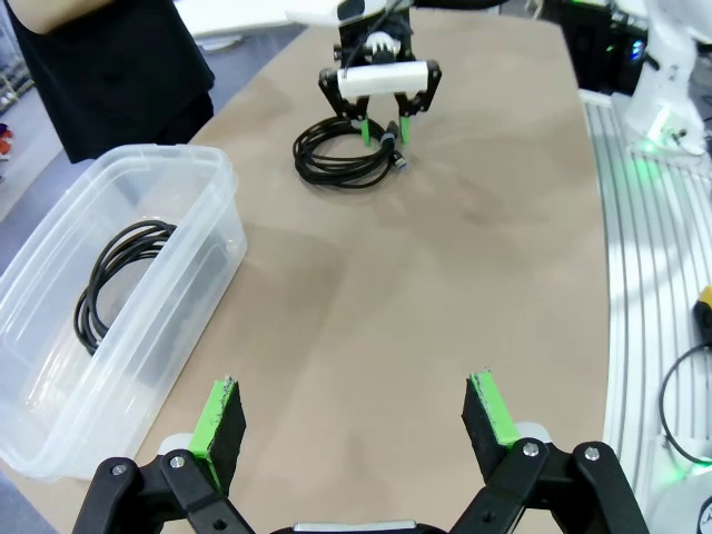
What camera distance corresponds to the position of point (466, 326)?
0.343 m

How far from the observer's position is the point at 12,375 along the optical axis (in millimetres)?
310

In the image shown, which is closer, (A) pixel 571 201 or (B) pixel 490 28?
(A) pixel 571 201

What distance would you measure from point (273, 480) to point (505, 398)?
0.641ft

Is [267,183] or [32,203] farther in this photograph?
[32,203]

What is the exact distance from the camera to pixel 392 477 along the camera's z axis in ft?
0.901

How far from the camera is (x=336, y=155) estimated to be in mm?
508

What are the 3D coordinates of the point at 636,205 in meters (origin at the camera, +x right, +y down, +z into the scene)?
(0.503, -0.121, 0.592)

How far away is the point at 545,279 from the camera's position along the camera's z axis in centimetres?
36.1

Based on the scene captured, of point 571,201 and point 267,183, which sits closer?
point 571,201

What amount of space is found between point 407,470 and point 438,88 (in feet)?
1.802

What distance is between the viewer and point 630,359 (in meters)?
0.438

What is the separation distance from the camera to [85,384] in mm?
223

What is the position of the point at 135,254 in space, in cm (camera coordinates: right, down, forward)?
(-25.1, -2.1, 41.2)

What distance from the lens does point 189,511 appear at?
72 mm

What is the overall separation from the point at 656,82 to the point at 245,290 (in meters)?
0.859

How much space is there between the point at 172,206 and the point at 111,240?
0.281 feet

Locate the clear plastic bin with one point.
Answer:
[210, 221]
